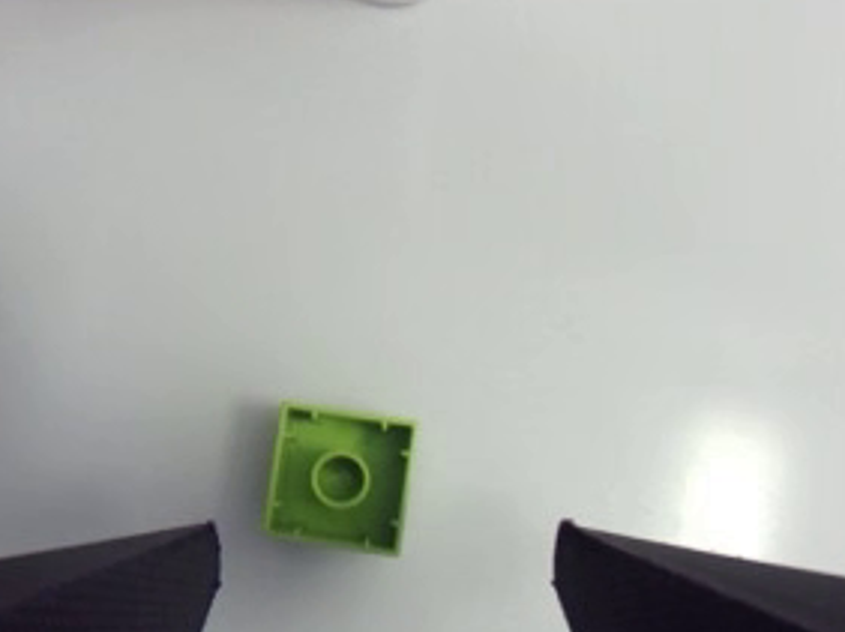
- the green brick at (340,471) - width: 31 mm
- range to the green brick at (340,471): 157 mm
